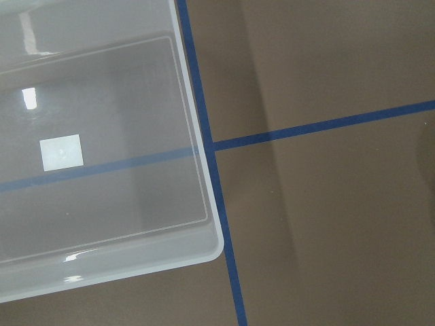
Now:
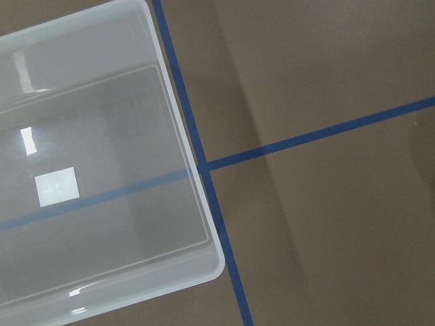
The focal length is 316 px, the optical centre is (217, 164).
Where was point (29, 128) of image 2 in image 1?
[34, 90]
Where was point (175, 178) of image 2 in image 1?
[179, 155]
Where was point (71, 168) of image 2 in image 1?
[77, 135]
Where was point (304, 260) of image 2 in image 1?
[298, 246]
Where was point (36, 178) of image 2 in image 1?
[41, 142]
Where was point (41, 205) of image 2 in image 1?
[45, 169]
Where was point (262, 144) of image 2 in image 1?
[269, 129]
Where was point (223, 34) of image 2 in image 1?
[242, 10]
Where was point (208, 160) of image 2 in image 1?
[214, 140]
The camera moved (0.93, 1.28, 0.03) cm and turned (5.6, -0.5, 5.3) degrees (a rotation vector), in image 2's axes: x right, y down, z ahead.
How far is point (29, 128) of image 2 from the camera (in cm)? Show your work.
Same point in image 1: (34, 90)
Lens distortion: small
Corrected for the turn = (34, 90) rotated by (-5.6, 0.5, -5.3) degrees = (36, 139)
Shift in y = 139 − 128 = 11 px
Pixels from centre = 139 − 164 = -25 px
Depth = (focal length × move down − pixels from centre × move ahead) / shift = (316 × 1.28 − (-25) × 0.03) / 11 = (404.48 − (-0.75)) / 11 = 405.23 / 11 = 36.8 cm
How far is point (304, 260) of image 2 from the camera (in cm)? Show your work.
Same point in image 1: (298, 246)
Lens distortion: small
Corrected for the turn = (298, 246) rotated by (-5.6, 0.5, -5.3) degrees = (312, 272)
Shift in y = 272 − 260 = 12 px
Pixels from centre = 272 − 164 = 108 px
Depth = (focal length × move down − pixels from centre × move ahead) / shift = (316 × 1.28 − 108 × 0.03) / 12 = (404.48 − 3.24) / 12 = 401.24 / 12 = 33.4 cm
